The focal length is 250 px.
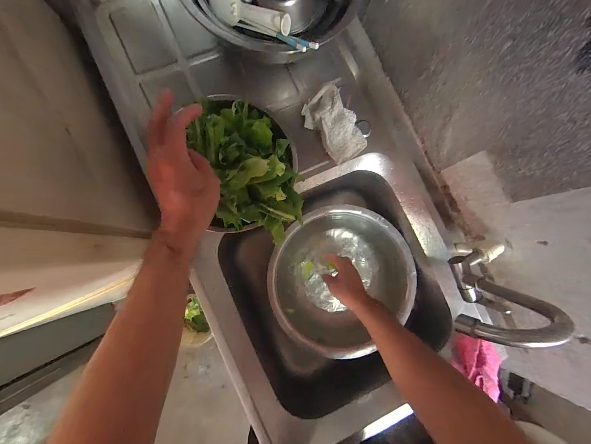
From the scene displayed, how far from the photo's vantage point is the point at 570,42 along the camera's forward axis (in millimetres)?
263

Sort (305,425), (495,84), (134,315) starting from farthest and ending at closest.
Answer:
(305,425)
(495,84)
(134,315)

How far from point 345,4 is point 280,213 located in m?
0.39

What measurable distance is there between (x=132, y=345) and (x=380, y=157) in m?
0.52

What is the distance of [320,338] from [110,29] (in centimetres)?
77.9

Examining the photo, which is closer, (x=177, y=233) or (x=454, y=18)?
(x=177, y=233)

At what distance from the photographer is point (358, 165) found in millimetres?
531

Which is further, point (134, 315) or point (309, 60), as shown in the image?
point (309, 60)

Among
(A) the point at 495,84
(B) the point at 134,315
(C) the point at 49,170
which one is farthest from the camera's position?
(A) the point at 495,84

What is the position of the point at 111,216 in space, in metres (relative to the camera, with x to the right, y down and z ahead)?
(-0.293, -0.009, 0.397)

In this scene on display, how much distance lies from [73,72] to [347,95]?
51.4cm

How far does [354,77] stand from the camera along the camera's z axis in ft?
1.77

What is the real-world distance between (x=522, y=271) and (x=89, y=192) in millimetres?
704

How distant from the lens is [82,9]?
491 millimetres

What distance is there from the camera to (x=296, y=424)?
1.546 ft

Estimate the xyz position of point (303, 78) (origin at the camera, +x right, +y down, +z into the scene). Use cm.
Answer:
(1.8, -30.6, 53.3)

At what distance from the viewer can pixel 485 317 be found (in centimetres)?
50.6

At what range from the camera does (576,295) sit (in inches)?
14.54

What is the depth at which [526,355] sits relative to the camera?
1.633ft

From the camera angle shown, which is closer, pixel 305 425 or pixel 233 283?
pixel 305 425

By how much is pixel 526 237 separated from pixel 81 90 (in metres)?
0.80

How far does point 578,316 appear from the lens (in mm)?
375

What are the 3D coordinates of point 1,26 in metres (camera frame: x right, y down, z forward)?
(-0.370, -0.245, 0.314)
